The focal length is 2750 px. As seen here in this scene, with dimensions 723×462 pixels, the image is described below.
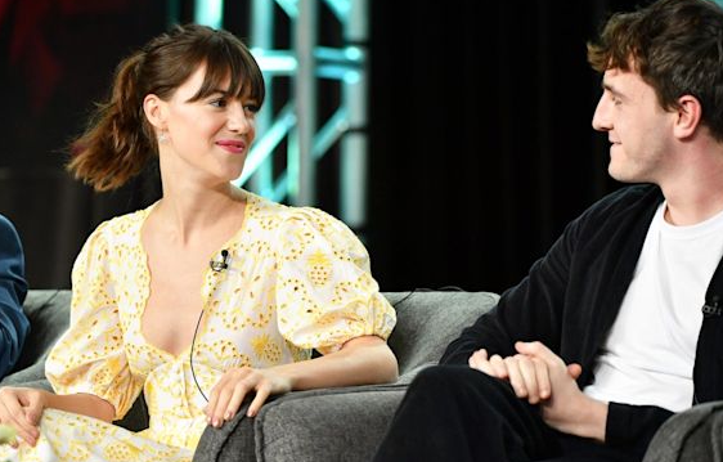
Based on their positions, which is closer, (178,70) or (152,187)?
(178,70)

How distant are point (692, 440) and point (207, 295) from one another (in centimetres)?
171

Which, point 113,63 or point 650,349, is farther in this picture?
point 113,63

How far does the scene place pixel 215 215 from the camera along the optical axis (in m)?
5.05

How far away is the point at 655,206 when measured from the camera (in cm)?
453

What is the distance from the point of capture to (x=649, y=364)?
426cm

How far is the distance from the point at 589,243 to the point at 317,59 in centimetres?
682

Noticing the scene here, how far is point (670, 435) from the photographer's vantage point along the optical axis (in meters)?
3.32

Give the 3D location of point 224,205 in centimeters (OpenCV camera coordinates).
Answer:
(-25, -5, 506)

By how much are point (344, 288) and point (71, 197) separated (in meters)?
7.21

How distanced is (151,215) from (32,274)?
6682 mm

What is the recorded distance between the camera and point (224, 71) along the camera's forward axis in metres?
4.86

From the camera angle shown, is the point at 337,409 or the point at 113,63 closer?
the point at 337,409

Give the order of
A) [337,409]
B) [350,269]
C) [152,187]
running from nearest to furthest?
[337,409]
[350,269]
[152,187]

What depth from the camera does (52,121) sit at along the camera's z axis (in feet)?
38.7

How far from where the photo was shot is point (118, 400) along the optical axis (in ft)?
16.7

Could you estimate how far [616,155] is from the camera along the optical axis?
4.38 metres

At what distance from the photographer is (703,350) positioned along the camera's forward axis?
13.2ft

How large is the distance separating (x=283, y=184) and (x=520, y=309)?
685cm

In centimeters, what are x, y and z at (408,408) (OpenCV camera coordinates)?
(6, 23, 358)

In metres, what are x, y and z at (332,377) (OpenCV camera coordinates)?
(-0.05, 0.23, 4.37)

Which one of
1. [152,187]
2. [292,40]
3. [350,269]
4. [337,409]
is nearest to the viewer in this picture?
[337,409]

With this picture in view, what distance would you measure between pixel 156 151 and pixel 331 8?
6.14m
